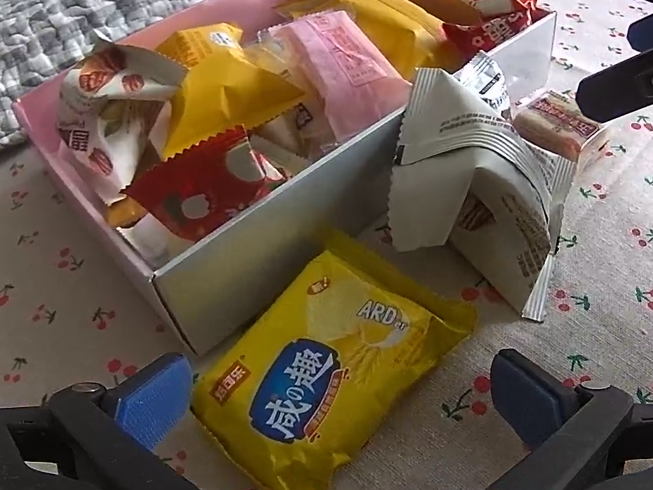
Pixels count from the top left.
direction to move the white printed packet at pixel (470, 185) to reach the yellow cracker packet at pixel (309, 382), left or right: left
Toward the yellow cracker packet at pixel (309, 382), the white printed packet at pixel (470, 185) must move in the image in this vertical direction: down.
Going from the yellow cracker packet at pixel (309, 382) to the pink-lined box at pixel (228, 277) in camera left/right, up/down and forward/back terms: 1.2 inches left, 1.1 inches up and 1.1 inches forward.
